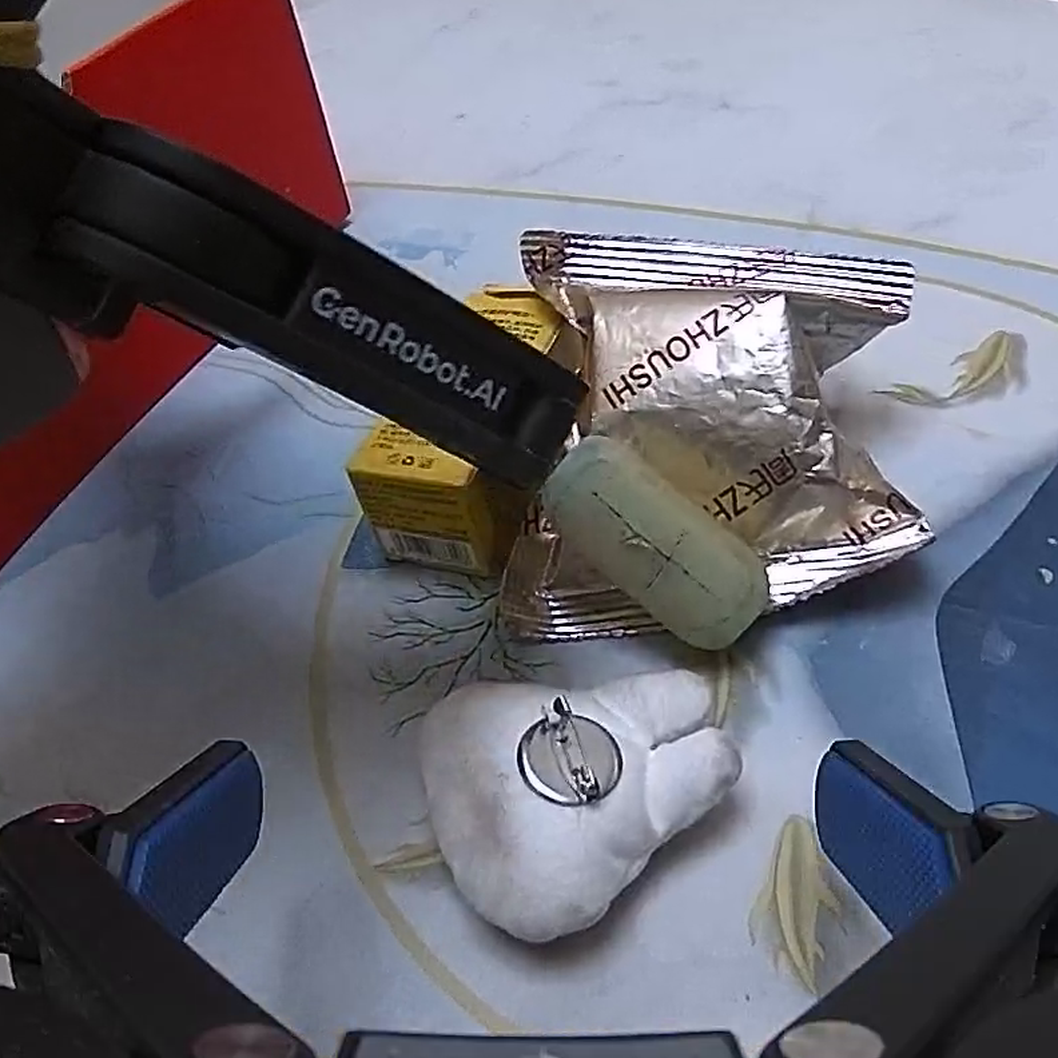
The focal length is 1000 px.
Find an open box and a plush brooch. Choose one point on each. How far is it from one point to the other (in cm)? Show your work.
Open box: at (227, 83), depth: about 28.0 cm
Plush brooch: at (563, 814), depth: about 15.9 cm
Gap across the image: about 20.9 cm
Depth gap = 28.0 - 15.9 = 12.1 cm
Distance = sqrt(gap across the image^2 + depth gap^2) = sqrt(20.9^2 + 12.1^2) = 24.1 cm
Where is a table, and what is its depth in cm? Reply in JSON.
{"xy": [683, 68], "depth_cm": 41.2}
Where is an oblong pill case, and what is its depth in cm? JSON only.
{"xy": [657, 547], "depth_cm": 19.5}
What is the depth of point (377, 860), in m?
0.184
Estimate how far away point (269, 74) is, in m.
0.293
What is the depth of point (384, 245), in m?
0.339
